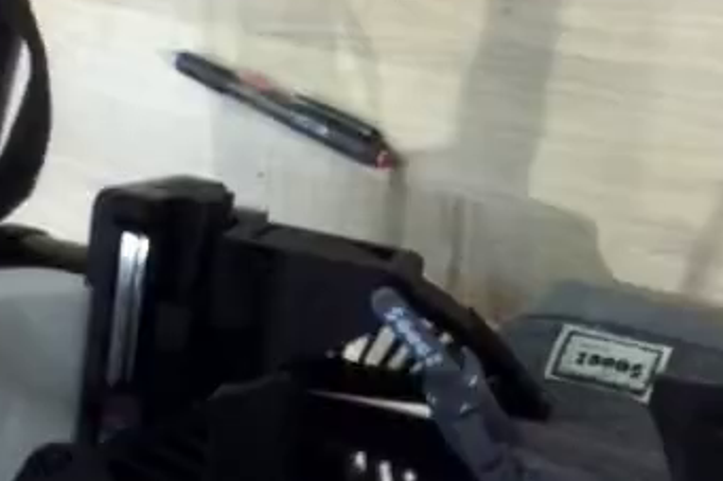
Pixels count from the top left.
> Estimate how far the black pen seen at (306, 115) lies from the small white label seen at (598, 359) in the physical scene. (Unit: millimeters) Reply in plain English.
Around 177 mm.
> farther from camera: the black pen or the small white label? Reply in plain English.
Farther: the black pen
